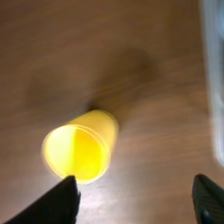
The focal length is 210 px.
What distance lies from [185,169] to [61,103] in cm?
21.7

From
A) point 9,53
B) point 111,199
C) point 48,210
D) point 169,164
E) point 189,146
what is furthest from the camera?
point 111,199

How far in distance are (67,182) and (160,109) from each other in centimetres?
21.8

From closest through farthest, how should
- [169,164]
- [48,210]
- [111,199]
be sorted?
[48,210], [169,164], [111,199]

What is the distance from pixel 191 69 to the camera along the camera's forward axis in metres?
0.25

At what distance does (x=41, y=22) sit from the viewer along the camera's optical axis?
298mm

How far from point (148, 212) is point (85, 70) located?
26.1cm

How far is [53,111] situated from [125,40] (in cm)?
16.3

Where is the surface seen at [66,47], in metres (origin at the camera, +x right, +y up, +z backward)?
(-0.063, 0.090, -0.298)

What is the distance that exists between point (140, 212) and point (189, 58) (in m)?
0.27

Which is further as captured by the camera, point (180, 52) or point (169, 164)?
point (169, 164)

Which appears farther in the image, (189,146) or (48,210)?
(189,146)

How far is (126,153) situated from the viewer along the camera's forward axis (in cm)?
32.4

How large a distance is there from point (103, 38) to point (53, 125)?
16.4 centimetres

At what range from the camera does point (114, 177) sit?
34.8cm

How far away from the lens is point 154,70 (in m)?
0.27

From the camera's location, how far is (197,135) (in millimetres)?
278

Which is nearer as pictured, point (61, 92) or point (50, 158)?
point (50, 158)

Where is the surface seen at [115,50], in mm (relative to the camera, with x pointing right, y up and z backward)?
(6, 83, -276)

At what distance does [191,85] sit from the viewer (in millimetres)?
260

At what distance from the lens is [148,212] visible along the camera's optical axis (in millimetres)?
351

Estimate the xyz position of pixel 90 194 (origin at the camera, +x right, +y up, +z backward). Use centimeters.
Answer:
(-3.8, -15.1, -37.8)

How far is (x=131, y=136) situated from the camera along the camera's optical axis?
31.2 cm
